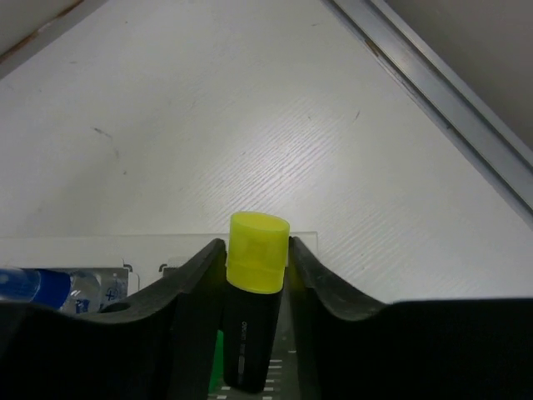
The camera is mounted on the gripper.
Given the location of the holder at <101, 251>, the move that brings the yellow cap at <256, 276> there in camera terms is 0.09 m left, 0.00 m up and 0.04 m forward.
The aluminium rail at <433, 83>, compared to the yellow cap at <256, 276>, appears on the right side in the image.
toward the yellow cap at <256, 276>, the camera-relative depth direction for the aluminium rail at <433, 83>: closer
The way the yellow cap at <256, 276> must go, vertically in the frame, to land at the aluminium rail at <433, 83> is up.
